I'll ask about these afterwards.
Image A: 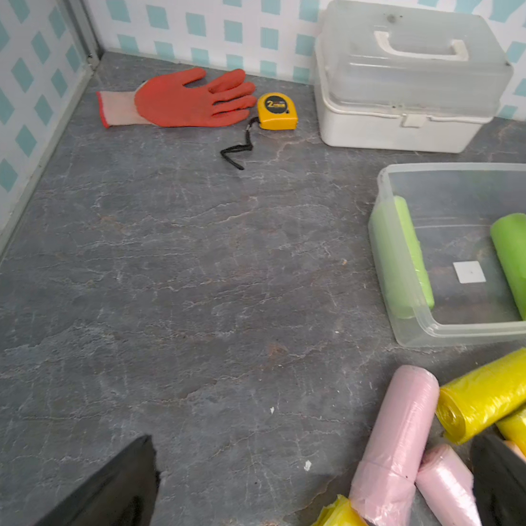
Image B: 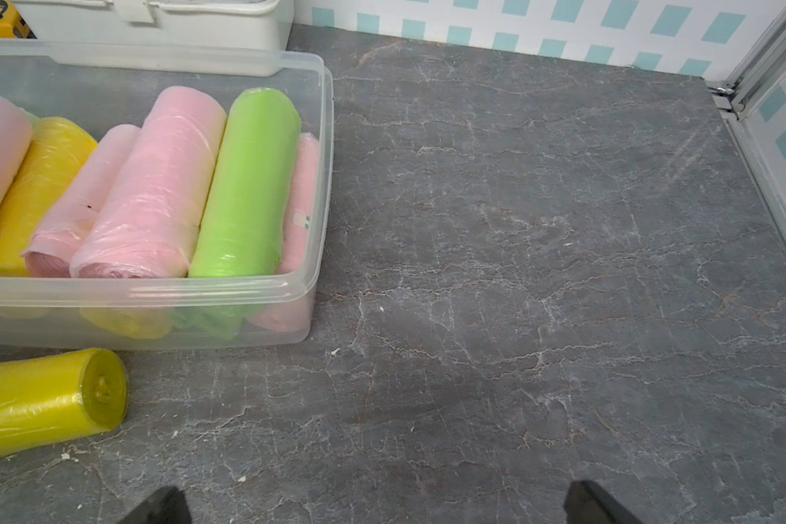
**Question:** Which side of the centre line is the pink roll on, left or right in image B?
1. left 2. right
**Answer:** 1. left

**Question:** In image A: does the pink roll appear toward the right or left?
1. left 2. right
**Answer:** 2. right

